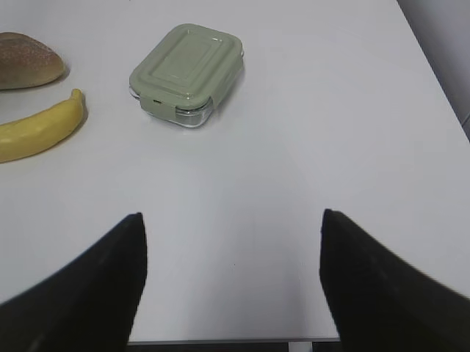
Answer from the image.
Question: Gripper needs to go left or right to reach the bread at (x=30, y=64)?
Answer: Left

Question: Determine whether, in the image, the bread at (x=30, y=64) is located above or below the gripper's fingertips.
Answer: Above

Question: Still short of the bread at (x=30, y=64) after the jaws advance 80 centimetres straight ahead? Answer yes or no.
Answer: No

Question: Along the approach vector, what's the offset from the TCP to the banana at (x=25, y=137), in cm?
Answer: 27.5 centimetres

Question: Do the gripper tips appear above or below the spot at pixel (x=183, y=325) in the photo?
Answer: Above

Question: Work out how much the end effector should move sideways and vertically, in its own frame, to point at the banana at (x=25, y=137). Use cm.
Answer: 22.0 centimetres to the left; 6.4 centimetres down

